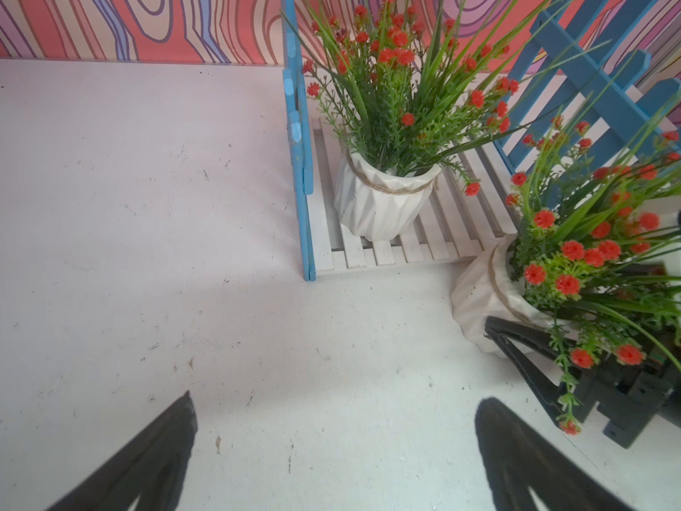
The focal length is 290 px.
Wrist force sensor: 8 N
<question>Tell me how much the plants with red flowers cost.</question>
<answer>The photo can't show their price.</answer>
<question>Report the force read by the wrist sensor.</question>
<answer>The wrist sensor reads 8 N.</answer>
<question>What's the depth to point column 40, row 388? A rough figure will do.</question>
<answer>22 centimetres</answer>
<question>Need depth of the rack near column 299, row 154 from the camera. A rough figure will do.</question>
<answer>16 centimetres</answer>
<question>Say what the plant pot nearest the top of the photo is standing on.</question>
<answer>A slatted white rack</answer>
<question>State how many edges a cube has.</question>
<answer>Twelve edges</answer>
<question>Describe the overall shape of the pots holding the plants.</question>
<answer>Round, narrowing towards the base</answer>
